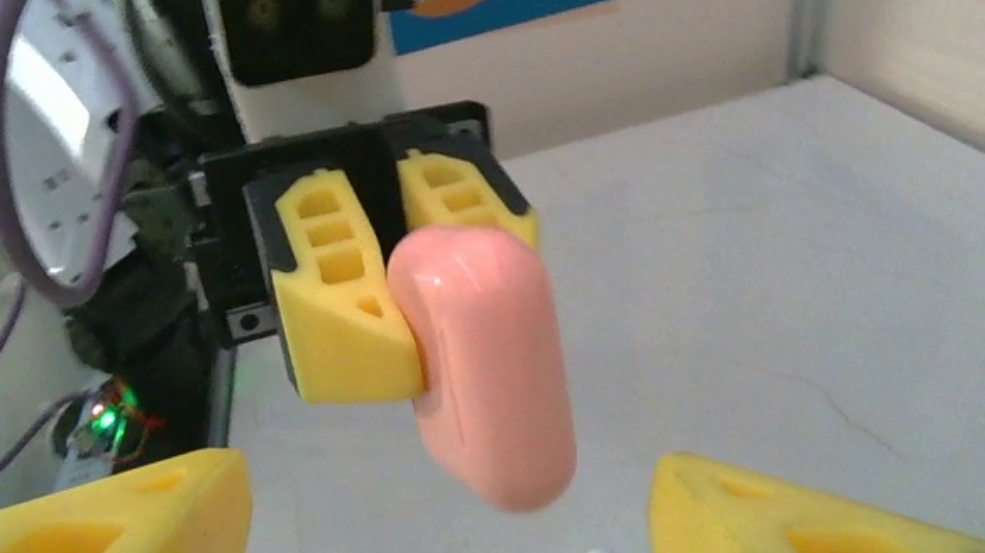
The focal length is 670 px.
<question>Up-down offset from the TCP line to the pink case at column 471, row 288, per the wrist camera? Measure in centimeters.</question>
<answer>Up 1.2 centimetres</answer>
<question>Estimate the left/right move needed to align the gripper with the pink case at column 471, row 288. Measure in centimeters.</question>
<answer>Right 0.4 centimetres</answer>
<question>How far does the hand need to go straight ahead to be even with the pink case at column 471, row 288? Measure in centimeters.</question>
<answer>~3.3 centimetres</answer>
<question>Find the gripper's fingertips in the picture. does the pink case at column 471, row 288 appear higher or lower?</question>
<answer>Higher</answer>
